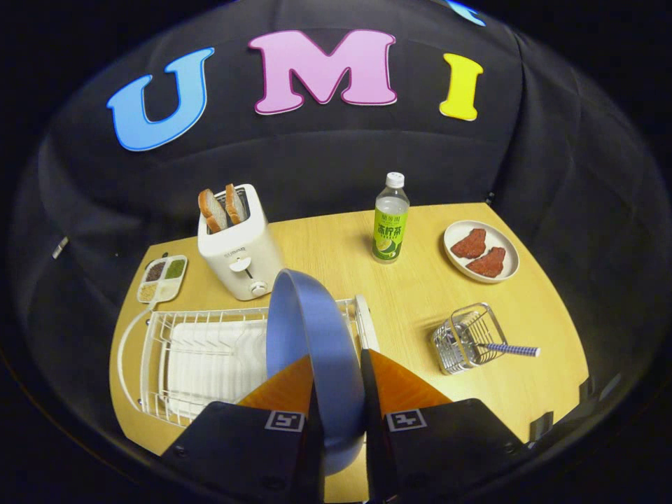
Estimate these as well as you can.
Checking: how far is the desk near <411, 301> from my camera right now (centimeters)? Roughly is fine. 40 centimeters.
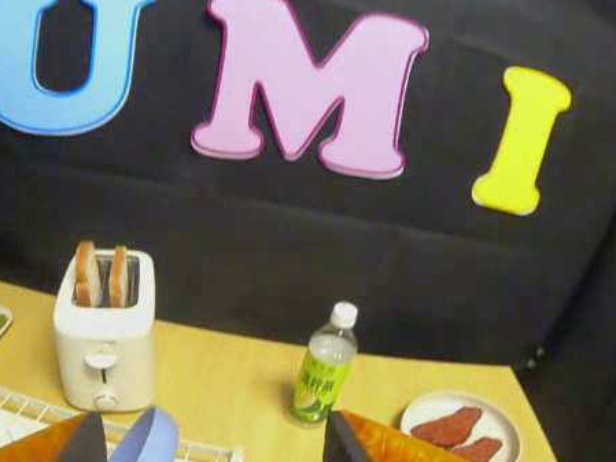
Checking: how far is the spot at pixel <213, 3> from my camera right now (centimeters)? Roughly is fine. 59 centimeters.
